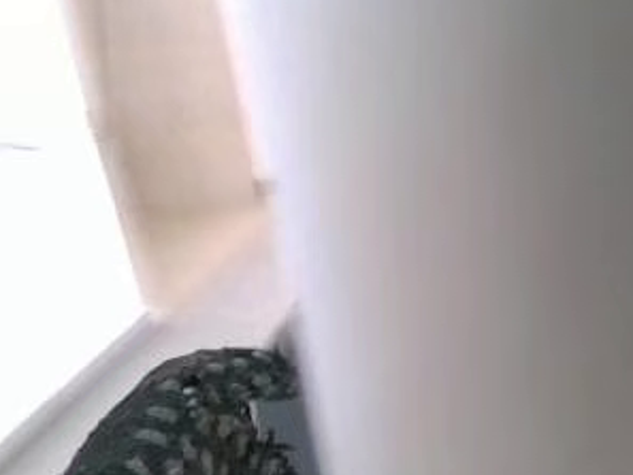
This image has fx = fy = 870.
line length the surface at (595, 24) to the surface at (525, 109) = 0.6 centimeters
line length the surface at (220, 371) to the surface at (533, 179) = 4.3 centimeters
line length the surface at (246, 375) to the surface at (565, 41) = 4.9 centimeters
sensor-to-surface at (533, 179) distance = 4.7 centimeters
